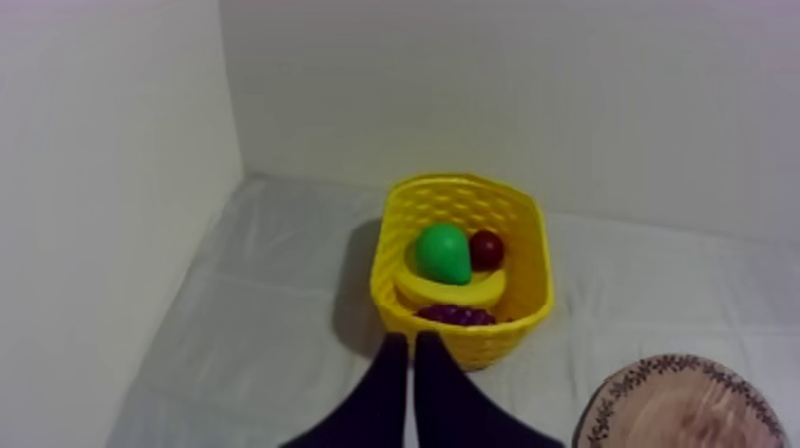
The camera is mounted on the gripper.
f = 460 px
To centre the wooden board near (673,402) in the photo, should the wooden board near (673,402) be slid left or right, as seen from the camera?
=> left
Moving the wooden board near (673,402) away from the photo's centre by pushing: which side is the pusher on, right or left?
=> left
